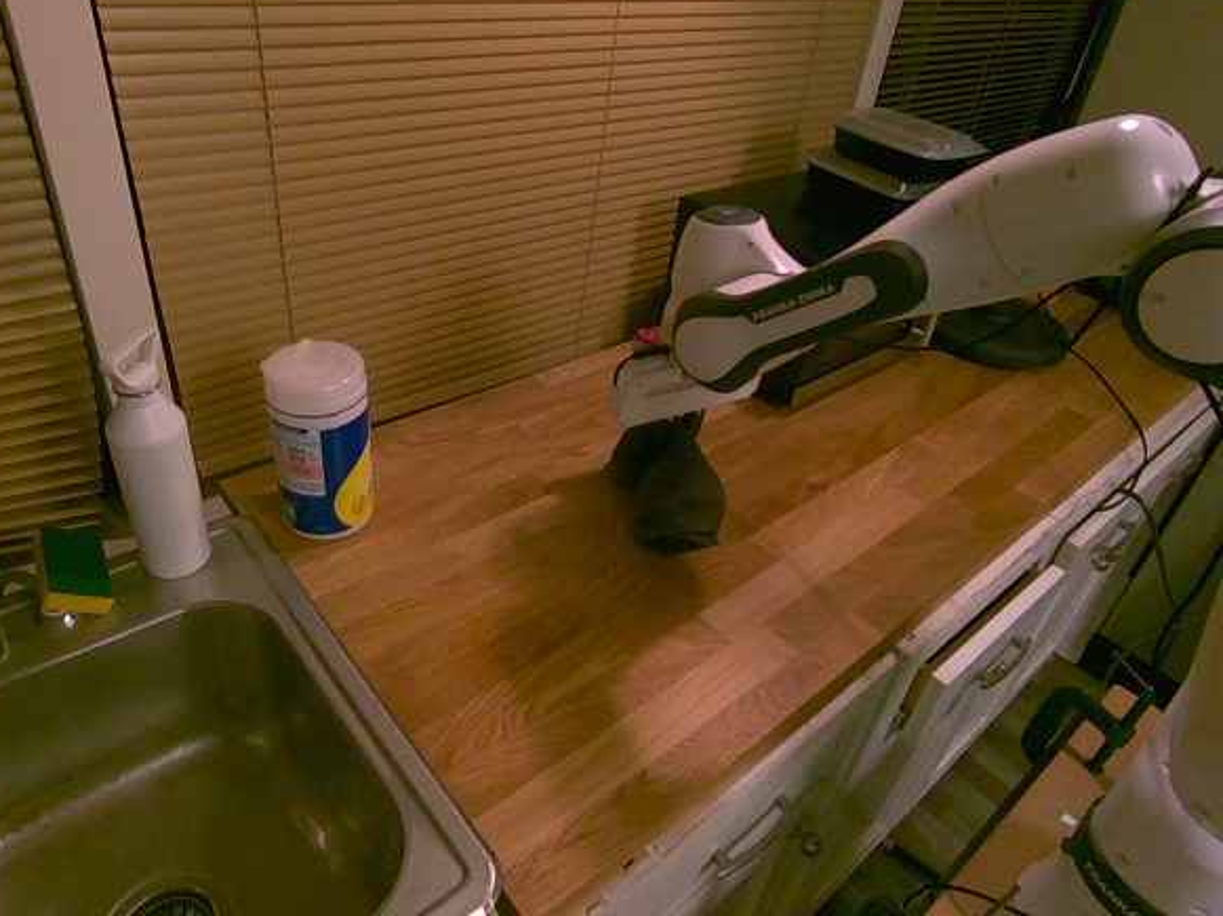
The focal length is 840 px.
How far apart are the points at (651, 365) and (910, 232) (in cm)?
34.7
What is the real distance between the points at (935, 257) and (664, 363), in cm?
35.4
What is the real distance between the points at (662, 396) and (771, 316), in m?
0.254
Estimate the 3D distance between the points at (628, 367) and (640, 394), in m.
0.037
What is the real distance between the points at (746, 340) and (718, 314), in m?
0.035
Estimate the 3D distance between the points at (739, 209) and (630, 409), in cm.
24.8
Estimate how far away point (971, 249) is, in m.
0.630
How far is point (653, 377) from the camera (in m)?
0.942
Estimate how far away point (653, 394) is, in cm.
96.0
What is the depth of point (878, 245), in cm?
66.1
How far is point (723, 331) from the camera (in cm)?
76.7
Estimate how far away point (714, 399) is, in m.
1.011
